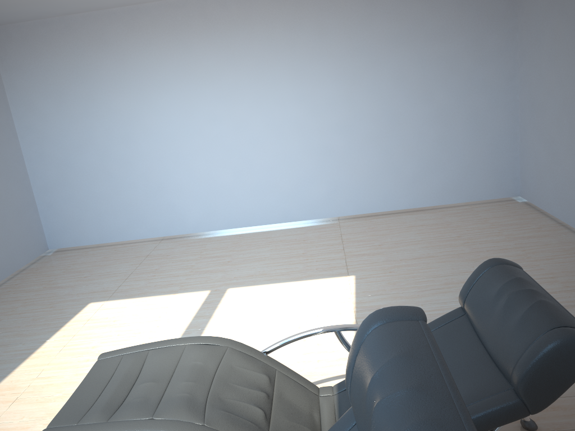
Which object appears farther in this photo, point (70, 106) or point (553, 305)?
point (70, 106)

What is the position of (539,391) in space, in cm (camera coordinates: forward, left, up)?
(164, -83, -58)

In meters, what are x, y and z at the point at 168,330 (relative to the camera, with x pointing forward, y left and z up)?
(4.11, 0.99, -0.95)

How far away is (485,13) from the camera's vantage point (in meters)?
5.77

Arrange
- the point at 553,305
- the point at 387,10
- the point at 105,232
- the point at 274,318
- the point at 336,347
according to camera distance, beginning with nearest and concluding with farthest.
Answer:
the point at 553,305
the point at 336,347
the point at 274,318
the point at 387,10
the point at 105,232

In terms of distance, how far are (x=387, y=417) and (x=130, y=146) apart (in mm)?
6020

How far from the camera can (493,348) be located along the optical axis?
6.34 feet

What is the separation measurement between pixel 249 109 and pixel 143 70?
138 centimetres

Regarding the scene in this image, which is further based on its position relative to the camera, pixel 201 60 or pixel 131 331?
pixel 201 60

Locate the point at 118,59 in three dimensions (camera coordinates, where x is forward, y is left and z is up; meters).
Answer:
(6.11, 2.07, 1.91)

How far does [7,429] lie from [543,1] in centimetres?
596

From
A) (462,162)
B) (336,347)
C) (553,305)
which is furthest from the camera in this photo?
(462,162)

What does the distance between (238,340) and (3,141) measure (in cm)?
433

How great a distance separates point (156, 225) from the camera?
6.67 metres

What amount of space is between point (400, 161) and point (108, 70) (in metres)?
3.81

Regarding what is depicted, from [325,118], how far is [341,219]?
133 cm

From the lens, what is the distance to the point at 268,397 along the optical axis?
2198 mm

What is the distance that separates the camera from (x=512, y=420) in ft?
5.52

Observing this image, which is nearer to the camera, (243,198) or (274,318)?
(274,318)

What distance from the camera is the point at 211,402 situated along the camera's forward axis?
6.60ft

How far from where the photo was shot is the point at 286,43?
235 inches

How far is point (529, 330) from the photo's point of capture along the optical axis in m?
1.74

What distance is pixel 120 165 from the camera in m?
6.47
